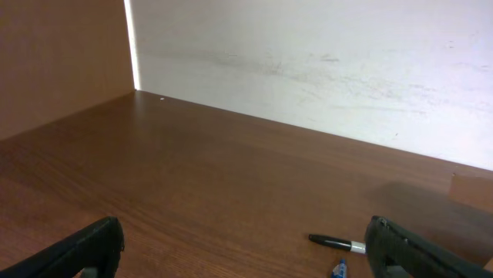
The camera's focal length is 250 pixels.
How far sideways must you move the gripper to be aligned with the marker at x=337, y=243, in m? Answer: 0.11 to the right
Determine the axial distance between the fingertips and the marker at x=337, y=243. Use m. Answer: 0.15
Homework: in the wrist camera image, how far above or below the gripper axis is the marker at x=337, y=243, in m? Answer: 0.18 down
